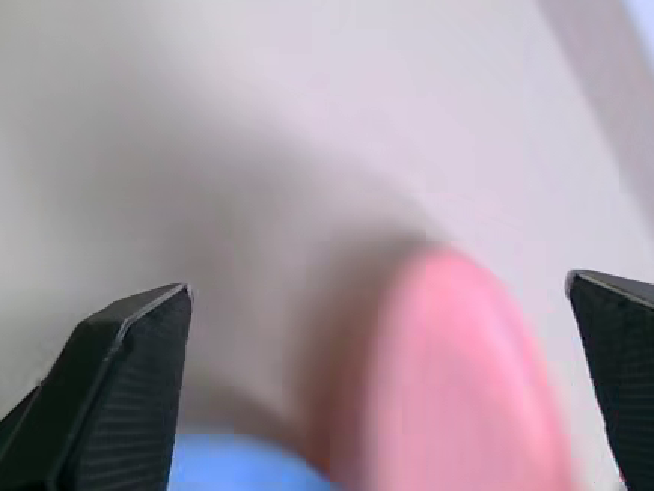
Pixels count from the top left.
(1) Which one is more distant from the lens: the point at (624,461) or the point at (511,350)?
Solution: The point at (511,350).
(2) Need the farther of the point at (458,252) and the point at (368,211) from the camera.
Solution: The point at (458,252).
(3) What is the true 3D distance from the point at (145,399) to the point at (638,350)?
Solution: About 6.7 centimetres.
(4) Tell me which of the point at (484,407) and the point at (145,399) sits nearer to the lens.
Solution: The point at (145,399).
